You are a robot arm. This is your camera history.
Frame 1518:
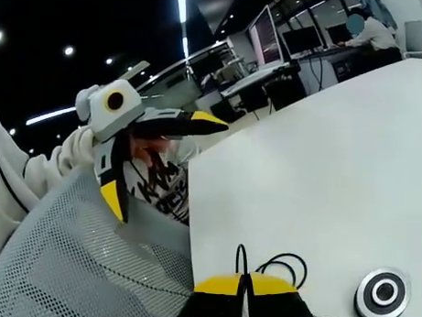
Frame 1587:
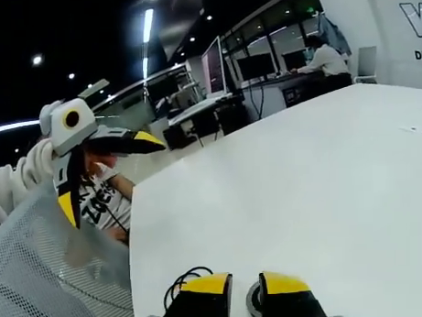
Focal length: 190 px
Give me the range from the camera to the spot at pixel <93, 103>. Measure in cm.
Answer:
Depth: 471.1 cm.
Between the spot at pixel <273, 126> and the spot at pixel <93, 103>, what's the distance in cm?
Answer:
574.0 cm or so.
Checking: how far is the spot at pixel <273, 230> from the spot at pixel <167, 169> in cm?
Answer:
Approximately 42.8 cm.
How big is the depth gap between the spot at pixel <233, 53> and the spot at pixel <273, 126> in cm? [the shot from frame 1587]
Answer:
Something like 388.5 cm.
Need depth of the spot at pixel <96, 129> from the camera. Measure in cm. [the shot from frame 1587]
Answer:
That's 27.0 cm.
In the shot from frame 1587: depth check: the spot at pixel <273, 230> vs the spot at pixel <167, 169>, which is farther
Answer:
Looks like the spot at pixel <167, 169>.
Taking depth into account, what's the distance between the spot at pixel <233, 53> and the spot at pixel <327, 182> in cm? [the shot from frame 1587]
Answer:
I get 502.9 cm.
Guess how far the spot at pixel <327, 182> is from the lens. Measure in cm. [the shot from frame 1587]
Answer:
23.8 cm, roughly.
